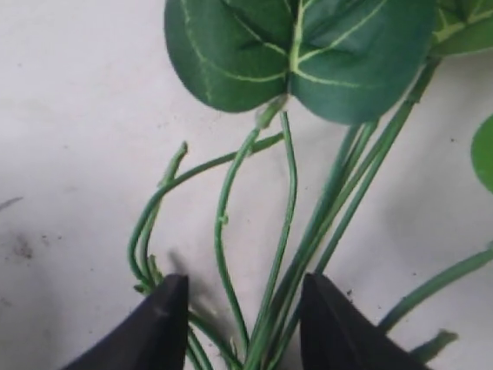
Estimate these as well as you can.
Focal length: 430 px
1. The flower at (277, 262): how far in front of the fingers, along the direction the hand points in mm? Reply in plain English.
Around 53 mm forward.
2. Can you confirm the flower at (277, 262) lies to the right of the end effector? Return a boolean.
True
